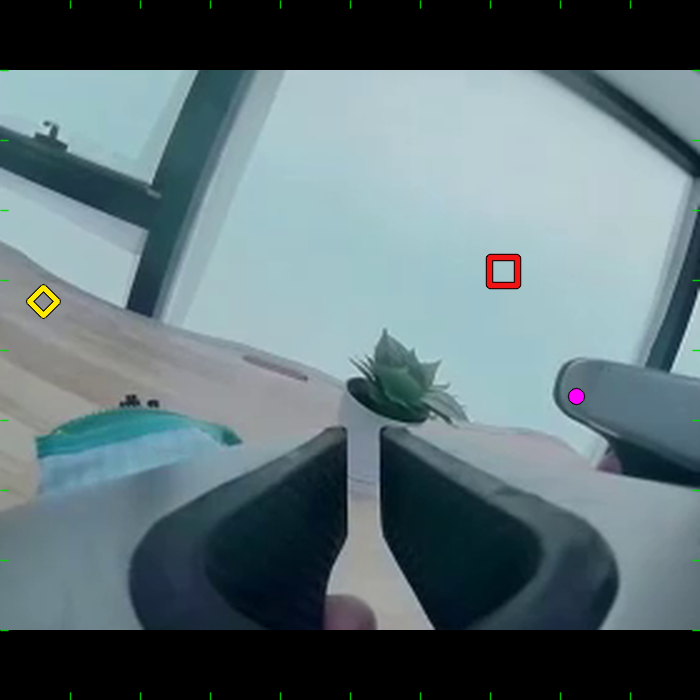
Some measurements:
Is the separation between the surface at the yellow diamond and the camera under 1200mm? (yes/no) Yes.
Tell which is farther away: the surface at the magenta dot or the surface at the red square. The surface at the red square.
